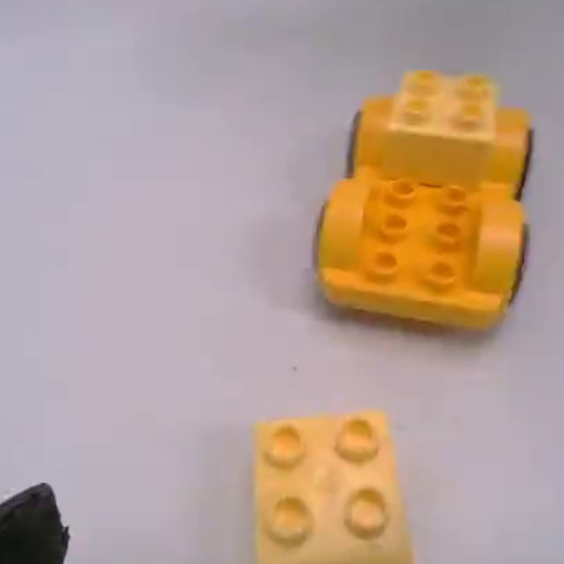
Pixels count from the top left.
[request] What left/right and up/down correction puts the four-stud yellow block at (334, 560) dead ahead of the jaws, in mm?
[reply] right: 2 millimetres, down: 18 millimetres
